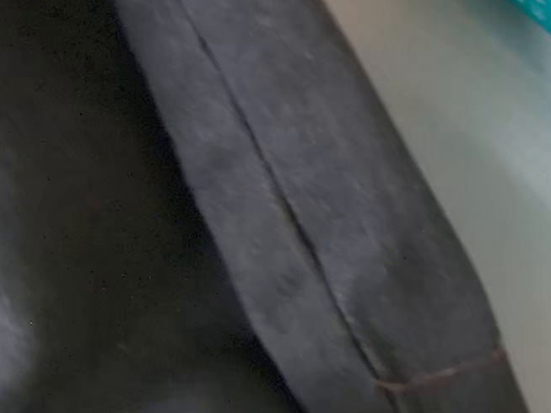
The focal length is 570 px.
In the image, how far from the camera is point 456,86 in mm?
204

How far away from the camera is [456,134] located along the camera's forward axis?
200 millimetres

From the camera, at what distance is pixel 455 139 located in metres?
0.199

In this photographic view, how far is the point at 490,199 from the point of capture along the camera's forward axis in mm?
190

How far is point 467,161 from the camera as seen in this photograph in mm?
196

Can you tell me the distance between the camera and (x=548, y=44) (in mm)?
197
